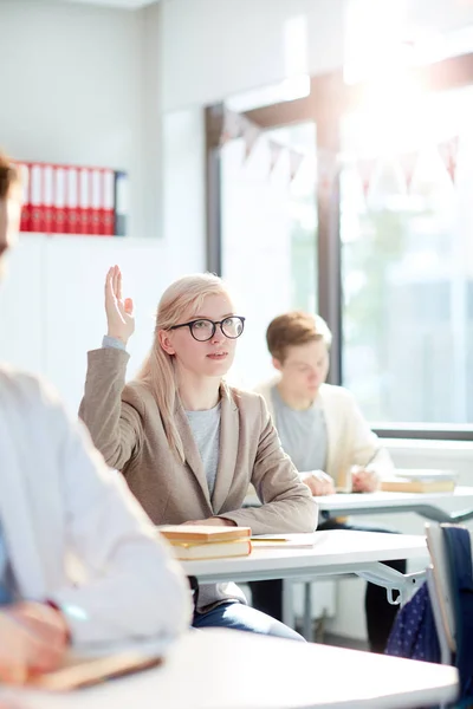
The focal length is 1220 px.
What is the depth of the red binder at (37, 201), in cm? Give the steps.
Opposite edges: (36, 163), (35, 231)
Real size ≈ 30.9 cm
Size in pixels = √((36 - 35)² + (231 - 163)²) = 68 px
Distance = focal length · real size / size in pixels = 1220 · 30.9 / 68 = 554.4 cm
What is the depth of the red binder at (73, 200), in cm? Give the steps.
Opposite edges: (73, 167), (71, 233)
Real size ≈ 30.1 cm
Size in pixels = √((73 - 71)² + (233 - 167)²) = 66 px
Distance = focal length · real size / size in pixels = 1220 · 30.1 / 66 = 556.4 cm
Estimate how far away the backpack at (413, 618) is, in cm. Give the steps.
Opposite edges: (425, 582), (424, 661)
Real size ≈ 14.7 cm
Size in pixels = √((425 - 424)² + (661 - 582)²) = 79 px
Distance = focal length · real size / size in pixels = 1220 · 14.7 / 79 = 227.0 cm
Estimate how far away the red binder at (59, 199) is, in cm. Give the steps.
Opposite edges: (59, 167), (58, 233)
Real size ≈ 30.1 cm
Size in pixels = √((59 - 58)² + (233 - 167)²) = 66 px
Distance = focal length · real size / size in pixels = 1220 · 30.1 / 66 = 556.4 cm
